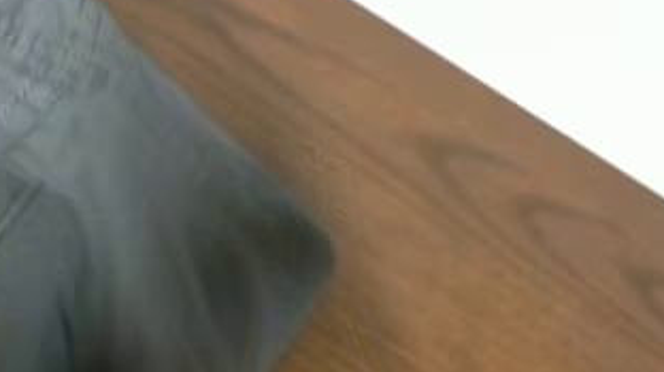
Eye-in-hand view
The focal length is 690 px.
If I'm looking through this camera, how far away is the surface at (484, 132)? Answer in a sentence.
Its depth is about 549 mm.
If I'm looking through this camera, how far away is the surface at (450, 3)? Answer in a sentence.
Its depth is about 535 mm.
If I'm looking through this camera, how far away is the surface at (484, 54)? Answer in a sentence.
Its depth is about 555 mm.
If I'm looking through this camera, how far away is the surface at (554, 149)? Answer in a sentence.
Its depth is about 569 mm.
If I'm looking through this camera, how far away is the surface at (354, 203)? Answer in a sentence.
Its depth is about 469 mm.
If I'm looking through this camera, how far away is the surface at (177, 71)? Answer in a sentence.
Its depth is about 469 mm.
